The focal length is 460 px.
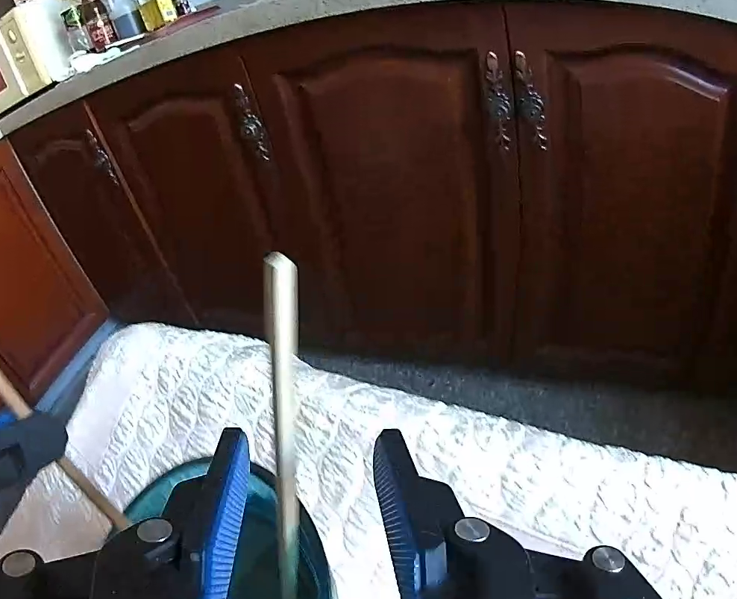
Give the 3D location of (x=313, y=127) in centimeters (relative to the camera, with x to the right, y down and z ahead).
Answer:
(-7.9, -26.9, 68.0)

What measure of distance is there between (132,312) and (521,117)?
3.804 ft

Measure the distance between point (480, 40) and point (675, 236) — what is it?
402mm

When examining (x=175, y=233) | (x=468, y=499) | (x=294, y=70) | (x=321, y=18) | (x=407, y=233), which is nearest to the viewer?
(x=468, y=499)

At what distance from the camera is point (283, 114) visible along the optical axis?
67.6 centimetres

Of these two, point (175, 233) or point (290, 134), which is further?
point (175, 233)

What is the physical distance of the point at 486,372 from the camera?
949 mm

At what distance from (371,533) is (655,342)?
0.722 meters

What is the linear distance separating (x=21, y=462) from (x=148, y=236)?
38.34 inches

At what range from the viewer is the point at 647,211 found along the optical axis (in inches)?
23.09

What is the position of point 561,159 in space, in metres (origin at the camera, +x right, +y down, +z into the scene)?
(0.276, -0.198, 0.590)

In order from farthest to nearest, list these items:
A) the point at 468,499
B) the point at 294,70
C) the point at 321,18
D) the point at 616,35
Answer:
the point at 294,70, the point at 321,18, the point at 616,35, the point at 468,499

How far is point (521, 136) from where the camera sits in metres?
0.589

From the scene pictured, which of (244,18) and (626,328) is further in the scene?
(626,328)

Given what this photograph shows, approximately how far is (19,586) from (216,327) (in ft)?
3.745

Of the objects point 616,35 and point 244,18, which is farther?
point 244,18

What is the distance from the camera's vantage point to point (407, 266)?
819 millimetres

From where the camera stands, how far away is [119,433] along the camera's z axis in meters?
0.326

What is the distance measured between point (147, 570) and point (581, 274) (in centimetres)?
75.6

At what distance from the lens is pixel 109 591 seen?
0.179 feet

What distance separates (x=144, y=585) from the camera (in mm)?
58

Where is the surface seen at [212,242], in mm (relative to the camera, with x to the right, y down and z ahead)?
(-324, -124, 924)

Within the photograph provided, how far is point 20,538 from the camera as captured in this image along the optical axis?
0.273m
